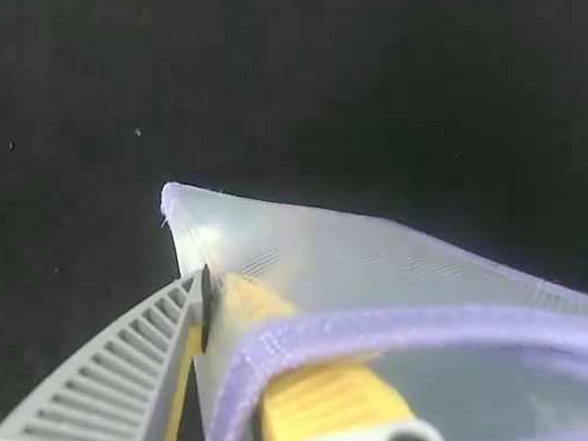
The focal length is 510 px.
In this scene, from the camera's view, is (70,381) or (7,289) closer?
(70,381)

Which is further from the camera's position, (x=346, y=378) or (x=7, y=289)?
(x=7, y=289)

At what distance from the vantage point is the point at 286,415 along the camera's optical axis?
7.8 centimetres

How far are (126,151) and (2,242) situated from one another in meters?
0.07

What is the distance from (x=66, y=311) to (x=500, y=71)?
270mm

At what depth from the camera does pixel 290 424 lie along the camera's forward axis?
0.08 metres

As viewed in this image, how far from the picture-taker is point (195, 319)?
0.11 meters

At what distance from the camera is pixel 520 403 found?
162 millimetres

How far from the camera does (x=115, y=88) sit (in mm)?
263

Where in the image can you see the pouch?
[371,266]

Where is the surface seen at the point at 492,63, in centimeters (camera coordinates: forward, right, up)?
(30.1, 11.5, 9.1)

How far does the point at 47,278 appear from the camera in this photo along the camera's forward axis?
0.822 feet

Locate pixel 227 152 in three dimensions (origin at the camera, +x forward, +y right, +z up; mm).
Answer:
(270, -35, 36)

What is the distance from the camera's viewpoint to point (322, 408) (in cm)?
7.9

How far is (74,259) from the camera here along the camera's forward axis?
253 mm

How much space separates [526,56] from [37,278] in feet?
0.96
